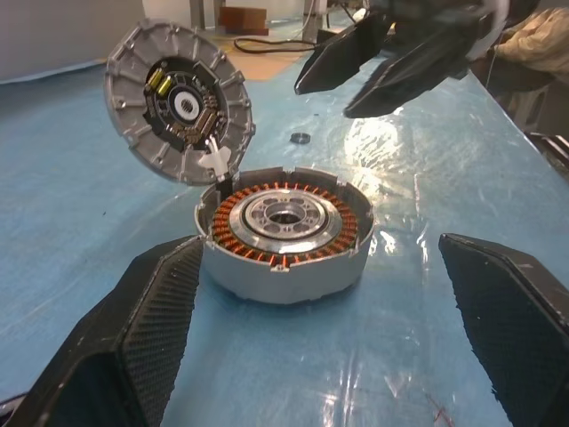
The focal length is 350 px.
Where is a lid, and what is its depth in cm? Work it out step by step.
Position in the image: (179, 102)
Endpoints: (119, 43), (238, 163)
Size in pixels = sqrt((238 - 119)^2 + (163 - 43)^2) = 169 px
Physical size: about 8.7 cm
Depth = focal length * physical size / size in pixels = 350 * 8.7 / 169 = 18.0 cm
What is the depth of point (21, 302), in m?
0.17
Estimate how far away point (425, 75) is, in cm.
16.8
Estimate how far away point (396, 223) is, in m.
0.24
